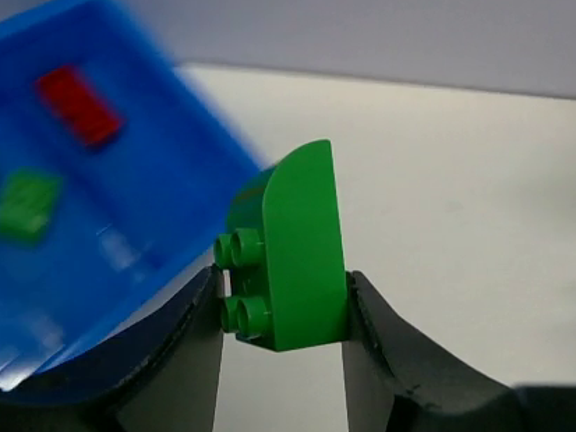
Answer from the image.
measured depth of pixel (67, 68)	16.5 inches
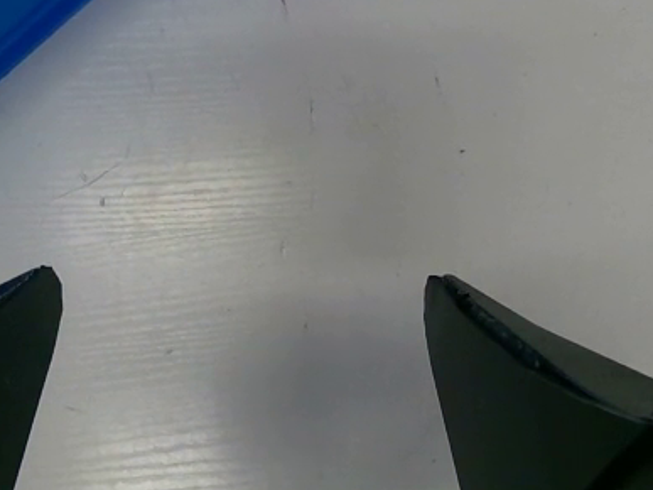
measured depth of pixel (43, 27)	11.9 inches
